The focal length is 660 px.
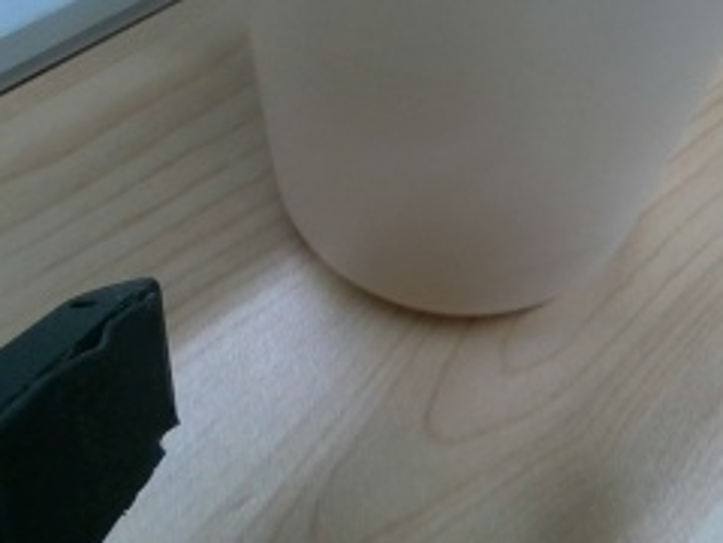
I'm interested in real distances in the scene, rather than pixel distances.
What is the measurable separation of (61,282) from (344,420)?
2.79 inches

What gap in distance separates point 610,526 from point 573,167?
0.07 metres

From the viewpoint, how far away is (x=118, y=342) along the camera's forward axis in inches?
3.11

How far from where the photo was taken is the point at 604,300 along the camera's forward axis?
14.2 cm

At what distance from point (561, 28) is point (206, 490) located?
10.2 centimetres

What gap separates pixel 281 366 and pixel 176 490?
1.21 inches

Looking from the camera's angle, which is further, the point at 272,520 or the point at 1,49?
the point at 1,49

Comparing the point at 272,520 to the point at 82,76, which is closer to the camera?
the point at 272,520

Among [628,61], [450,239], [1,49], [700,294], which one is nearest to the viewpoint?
[628,61]

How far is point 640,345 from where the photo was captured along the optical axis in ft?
0.45

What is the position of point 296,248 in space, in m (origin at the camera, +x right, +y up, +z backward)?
(-0.015, 0.005, -0.152)

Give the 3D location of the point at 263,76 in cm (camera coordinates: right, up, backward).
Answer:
(-1.6, 3.3, -11.1)

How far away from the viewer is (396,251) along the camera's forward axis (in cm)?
11.9

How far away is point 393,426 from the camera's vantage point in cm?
13.1

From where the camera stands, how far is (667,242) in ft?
0.49

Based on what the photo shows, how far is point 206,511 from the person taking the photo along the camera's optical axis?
0.12 meters

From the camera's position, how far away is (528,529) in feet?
0.40

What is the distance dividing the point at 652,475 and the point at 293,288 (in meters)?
0.08

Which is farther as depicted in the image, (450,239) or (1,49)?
(1,49)

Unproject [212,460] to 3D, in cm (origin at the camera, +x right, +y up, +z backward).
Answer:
(-2.9, -3.7, -13.0)

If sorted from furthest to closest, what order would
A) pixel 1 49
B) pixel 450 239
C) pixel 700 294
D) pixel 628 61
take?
pixel 1 49 > pixel 700 294 > pixel 450 239 > pixel 628 61

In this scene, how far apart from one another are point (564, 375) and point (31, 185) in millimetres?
132

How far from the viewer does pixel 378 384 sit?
0.14 m
